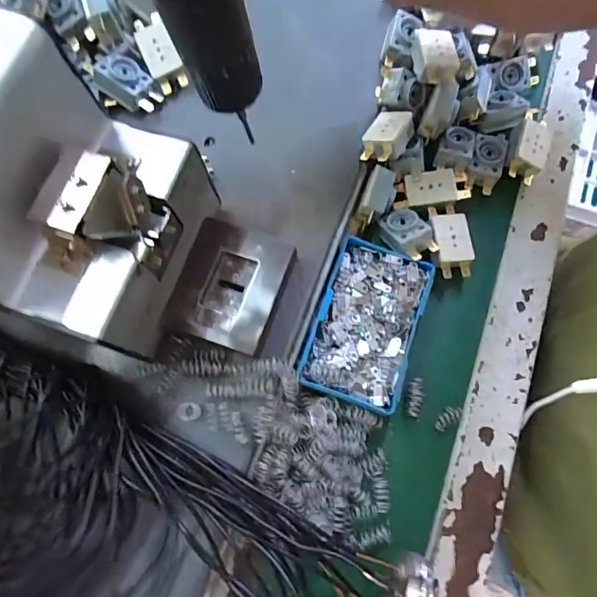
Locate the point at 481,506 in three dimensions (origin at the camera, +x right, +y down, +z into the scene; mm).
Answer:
(124, 141, 294)

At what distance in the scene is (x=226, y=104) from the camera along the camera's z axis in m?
0.217

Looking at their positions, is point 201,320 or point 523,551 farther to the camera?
point 523,551

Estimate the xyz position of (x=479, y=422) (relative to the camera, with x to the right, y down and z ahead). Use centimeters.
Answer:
(12.8, 8.8, 30.7)

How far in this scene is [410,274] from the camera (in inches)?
12.57

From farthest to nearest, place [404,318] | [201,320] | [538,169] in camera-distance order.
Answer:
[538,169] → [404,318] → [201,320]

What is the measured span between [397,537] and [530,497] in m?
0.136

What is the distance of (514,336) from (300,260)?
0.170 metres

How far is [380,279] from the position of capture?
0.321 metres

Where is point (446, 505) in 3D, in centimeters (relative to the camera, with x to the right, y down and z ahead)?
(10.0, 14.0, 29.4)

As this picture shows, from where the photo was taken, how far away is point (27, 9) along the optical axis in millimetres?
318

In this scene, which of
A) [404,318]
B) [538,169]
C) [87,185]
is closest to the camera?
[87,185]

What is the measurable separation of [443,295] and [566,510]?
17.2 centimetres

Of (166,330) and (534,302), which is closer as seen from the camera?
(166,330)

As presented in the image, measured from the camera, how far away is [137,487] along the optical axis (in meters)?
0.259

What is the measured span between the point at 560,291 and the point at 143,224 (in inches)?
13.85

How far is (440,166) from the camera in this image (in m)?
0.347

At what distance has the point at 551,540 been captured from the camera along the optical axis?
1.042 ft

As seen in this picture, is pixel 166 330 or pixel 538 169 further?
pixel 538 169

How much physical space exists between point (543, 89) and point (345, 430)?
1.136 ft

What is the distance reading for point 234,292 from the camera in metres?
0.292

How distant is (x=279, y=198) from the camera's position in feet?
1.064

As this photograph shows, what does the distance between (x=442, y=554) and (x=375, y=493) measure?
5.6 centimetres
